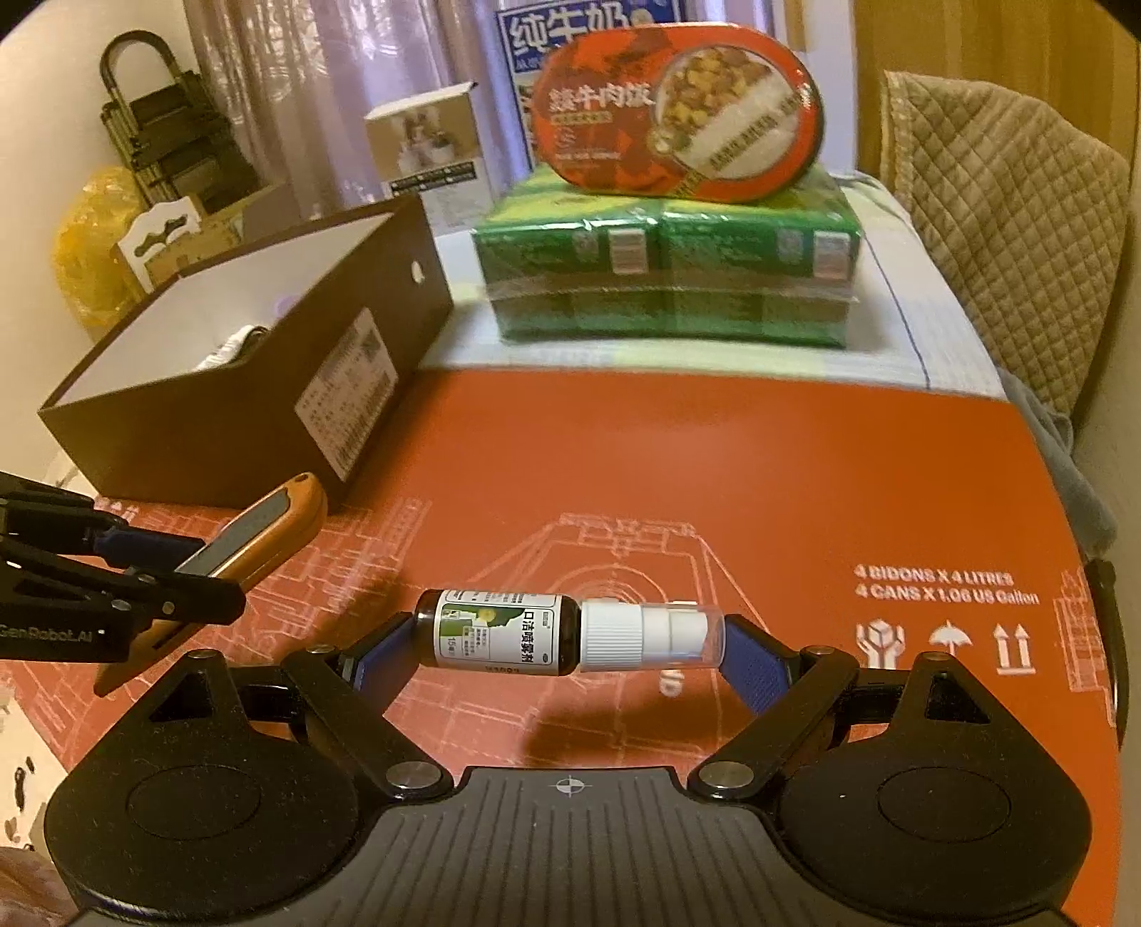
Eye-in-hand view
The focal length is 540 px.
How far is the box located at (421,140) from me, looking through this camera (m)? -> Roughly 0.513 metres from the viewpoint.
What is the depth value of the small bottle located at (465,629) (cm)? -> Around 12.8 centimetres.
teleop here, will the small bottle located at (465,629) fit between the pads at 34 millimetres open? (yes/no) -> yes
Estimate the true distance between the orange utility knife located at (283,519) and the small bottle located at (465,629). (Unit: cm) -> roughly 12.0 centimetres
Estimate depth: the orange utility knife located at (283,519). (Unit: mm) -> 200 millimetres, roughly.
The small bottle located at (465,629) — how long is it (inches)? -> That's around 3.1 inches.
